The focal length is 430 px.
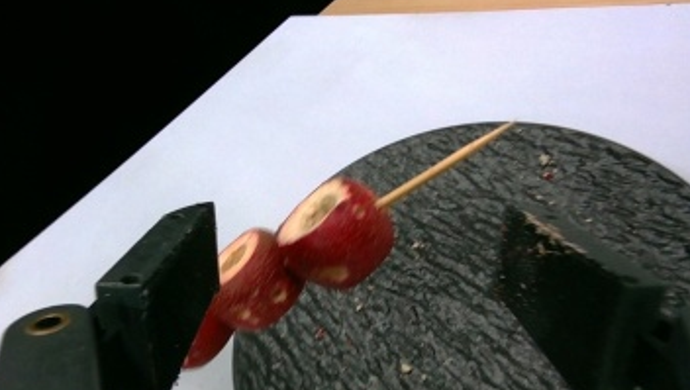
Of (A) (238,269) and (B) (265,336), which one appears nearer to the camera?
(A) (238,269)

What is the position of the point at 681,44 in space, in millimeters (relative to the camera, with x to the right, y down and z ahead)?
(193, -87, 254)

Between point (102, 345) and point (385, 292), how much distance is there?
0.158m

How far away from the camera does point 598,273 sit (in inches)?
2.83

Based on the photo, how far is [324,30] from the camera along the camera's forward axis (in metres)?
0.489

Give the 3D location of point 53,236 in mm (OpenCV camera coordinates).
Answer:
(-302, 43, 425)

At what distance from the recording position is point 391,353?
18.7 centimetres

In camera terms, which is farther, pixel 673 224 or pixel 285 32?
pixel 285 32

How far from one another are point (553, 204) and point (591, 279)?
138 millimetres

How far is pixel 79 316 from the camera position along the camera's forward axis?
64mm

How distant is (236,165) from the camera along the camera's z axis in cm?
36.9

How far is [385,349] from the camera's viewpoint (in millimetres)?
189

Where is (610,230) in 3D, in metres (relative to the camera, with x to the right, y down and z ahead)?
(0.109, 0.015, 0.179)

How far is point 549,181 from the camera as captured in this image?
207mm

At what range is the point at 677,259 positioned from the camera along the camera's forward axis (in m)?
0.158

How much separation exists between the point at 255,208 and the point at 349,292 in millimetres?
127

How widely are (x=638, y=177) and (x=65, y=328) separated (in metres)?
0.207

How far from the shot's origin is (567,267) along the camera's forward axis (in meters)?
0.079

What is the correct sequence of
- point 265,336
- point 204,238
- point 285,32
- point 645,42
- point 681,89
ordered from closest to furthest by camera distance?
point 204,238, point 265,336, point 681,89, point 645,42, point 285,32

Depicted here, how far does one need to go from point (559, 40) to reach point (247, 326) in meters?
0.293

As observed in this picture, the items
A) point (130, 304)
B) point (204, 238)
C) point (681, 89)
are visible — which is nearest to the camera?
point (130, 304)

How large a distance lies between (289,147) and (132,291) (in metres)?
0.293

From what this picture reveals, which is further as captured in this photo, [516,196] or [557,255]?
[516,196]
